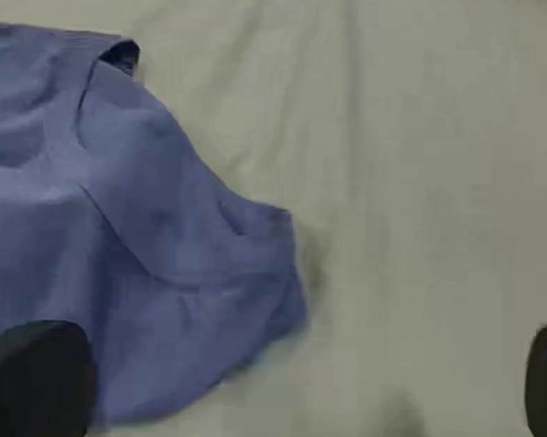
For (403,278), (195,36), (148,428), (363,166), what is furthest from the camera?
(195,36)

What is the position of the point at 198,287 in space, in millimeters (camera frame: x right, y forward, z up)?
(-32, 166, -29)

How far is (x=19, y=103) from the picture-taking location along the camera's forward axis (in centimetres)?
21.9

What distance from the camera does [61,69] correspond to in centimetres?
23.3

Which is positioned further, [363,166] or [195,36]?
[195,36]

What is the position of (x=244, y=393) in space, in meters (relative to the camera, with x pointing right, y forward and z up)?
(-0.012, 0.148, -0.069)

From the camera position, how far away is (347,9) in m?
0.31

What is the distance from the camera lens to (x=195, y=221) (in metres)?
0.18

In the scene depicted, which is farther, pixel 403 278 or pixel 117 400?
pixel 403 278

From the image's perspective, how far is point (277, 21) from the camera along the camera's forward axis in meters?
0.29

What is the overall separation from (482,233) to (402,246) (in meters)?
0.04

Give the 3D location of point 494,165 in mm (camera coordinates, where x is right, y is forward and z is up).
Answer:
(131, 209, 28)

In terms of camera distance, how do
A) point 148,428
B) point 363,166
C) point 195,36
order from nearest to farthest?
point 148,428 → point 363,166 → point 195,36

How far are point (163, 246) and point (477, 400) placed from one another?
0.15 meters

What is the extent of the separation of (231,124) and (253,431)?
163 mm

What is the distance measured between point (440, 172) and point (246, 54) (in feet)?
0.52

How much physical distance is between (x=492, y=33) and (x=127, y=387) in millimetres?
374

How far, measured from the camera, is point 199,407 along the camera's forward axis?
0.14 meters

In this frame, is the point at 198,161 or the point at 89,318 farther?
the point at 198,161

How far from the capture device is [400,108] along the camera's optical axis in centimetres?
23.6

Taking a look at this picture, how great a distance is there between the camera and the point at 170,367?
150 mm

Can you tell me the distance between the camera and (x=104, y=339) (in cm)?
15.3

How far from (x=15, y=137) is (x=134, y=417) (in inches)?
6.52
